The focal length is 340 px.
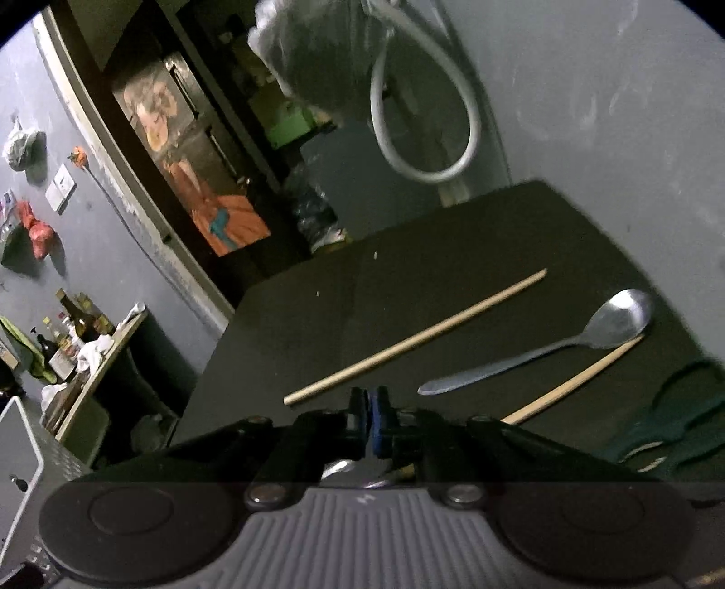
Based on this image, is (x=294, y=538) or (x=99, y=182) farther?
(x=99, y=182)

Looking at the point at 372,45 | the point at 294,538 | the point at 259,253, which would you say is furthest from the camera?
the point at 259,253

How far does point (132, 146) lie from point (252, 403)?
2.989ft

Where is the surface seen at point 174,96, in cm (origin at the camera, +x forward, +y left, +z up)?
(119.0, 94.9, 108.5)

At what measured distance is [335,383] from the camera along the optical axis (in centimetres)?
27.7

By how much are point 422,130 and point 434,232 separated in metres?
0.34

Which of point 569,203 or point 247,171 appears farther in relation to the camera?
point 247,171

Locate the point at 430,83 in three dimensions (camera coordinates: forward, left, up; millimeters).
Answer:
(498, -114, 423)

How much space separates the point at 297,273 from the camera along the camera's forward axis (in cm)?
49.1

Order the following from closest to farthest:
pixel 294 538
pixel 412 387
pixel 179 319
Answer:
pixel 294 538, pixel 412 387, pixel 179 319

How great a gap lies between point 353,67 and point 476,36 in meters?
0.20

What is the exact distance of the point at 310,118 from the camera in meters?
1.63

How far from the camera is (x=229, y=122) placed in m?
1.38

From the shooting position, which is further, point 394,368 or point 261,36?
point 261,36

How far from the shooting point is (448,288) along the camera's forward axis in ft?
1.00

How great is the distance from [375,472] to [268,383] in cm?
16.7

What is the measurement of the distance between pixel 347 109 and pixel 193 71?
126.8 cm

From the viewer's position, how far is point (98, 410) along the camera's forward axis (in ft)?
2.53

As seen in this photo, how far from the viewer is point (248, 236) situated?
1688mm

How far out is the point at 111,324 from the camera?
1.00 metres

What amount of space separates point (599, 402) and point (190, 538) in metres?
0.20

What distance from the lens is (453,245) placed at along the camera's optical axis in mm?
356

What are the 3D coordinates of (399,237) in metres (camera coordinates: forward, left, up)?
(0.426, -0.042, 0.103)
